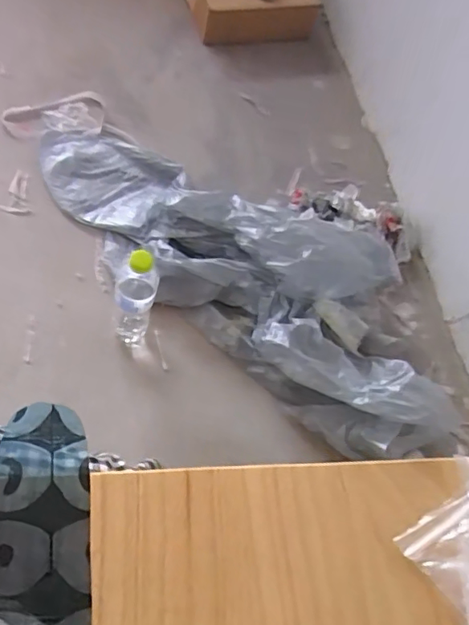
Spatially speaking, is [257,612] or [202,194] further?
[202,194]

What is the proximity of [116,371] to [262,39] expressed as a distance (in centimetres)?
83.4

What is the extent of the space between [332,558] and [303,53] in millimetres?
1206

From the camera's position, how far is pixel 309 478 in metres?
0.359

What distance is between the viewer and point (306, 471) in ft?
1.185

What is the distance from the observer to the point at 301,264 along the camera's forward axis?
902 millimetres

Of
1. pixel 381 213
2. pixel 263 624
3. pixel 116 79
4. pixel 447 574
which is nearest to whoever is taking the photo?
pixel 263 624

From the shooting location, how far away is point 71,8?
53.46 inches

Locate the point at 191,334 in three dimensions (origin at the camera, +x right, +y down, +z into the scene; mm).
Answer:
(-81, 39, 970)

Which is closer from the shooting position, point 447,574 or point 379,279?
point 447,574

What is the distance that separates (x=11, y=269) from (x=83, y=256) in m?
0.133

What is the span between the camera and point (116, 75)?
1.237 m

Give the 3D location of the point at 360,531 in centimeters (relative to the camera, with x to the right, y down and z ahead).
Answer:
(7.3, 13.4, 35.2)

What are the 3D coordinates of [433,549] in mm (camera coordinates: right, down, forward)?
(113, 140, 348)

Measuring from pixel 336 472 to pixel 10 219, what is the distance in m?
0.858

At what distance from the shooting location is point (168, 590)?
305mm

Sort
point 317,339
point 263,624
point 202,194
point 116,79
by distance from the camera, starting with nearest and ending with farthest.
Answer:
point 263,624
point 317,339
point 202,194
point 116,79

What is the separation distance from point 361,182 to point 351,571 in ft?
3.161

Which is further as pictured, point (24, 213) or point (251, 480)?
point (24, 213)

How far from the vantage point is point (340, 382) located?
0.857 metres

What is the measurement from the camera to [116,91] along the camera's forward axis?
1.194 m

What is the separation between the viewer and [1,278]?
3.102 ft

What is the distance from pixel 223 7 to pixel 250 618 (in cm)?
128.9
